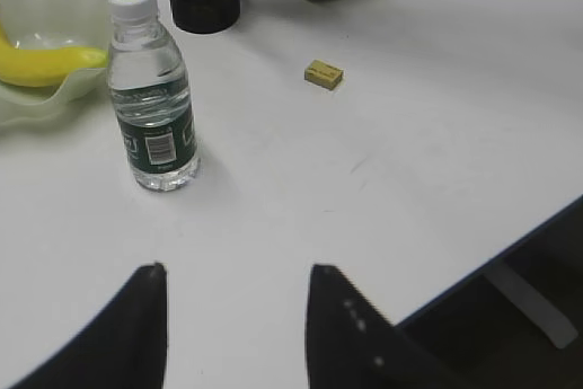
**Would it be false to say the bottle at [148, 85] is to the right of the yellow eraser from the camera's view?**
Yes.

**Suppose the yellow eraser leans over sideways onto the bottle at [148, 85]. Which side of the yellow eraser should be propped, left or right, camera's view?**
Left.

